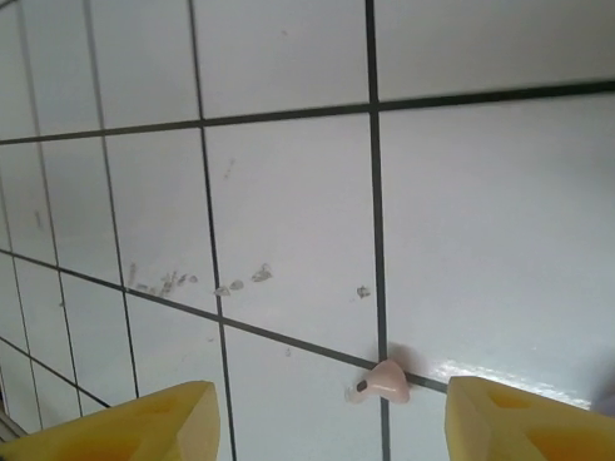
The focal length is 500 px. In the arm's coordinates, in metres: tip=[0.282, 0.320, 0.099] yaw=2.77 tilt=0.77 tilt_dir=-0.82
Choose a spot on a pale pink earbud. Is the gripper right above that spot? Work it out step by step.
Pale pink earbud: at (381, 382)
Where the gripper would land: (505, 295)
Error right in the picture ≈ -0.041 m
Error up in the picture ≈ -0.038 m
Picture right, in the arm's axes = (cos(yaw), sin(yaw)) = (cos(2.77), sin(2.77)) = (-0.932, 0.363)
Picture up, in the arm's axes = (-sin(yaw), cos(yaw)) = (-0.363, -0.932)
Move = error right * picture right + error up * picture up = -0.041 * (-0.932, 0.363) + (-0.038) * (-0.363, -0.932) = (0.052, 0.021) m
Target = tip + move = (0.282, 0.320) + (0.052, 0.021) = (0.334, 0.341) m
Length of the move = sqrt(0.052^2 + 0.021^2) = 0.056 m
Lined up (within 0.02 m)? 0.056 >= 0.02, so no
